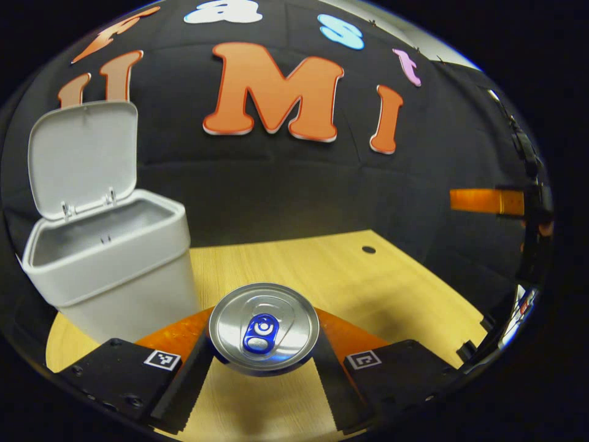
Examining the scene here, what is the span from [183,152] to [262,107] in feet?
0.758

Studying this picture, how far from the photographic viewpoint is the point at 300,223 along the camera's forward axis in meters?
0.654

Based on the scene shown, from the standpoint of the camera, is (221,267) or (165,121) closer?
(165,121)

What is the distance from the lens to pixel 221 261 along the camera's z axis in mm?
521

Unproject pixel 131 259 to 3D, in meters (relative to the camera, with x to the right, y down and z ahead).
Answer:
(-0.157, 0.043, 0.139)

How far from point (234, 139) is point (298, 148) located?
176 mm

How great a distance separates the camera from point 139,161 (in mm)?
356

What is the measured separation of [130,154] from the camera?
0.238m

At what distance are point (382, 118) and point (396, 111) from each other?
0.096m

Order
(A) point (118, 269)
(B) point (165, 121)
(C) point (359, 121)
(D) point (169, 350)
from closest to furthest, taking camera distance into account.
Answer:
(D) point (169, 350)
(A) point (118, 269)
(B) point (165, 121)
(C) point (359, 121)

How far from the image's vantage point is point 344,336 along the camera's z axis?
9.5cm

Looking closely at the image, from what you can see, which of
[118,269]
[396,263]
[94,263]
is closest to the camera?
[94,263]

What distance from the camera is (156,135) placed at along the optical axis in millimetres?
339

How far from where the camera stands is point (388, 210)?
2.636 feet

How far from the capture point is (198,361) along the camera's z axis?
64 millimetres

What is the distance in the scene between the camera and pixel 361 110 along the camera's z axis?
1.666 ft

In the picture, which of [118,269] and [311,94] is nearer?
[118,269]

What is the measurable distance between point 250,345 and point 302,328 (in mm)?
34

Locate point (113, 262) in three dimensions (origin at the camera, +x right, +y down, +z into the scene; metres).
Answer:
(-0.167, 0.045, 0.121)

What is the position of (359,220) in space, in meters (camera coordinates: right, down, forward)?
(0.264, -0.002, 0.760)

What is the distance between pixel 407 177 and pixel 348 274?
556mm

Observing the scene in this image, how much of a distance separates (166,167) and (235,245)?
34.5 centimetres

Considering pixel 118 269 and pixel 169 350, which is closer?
pixel 169 350
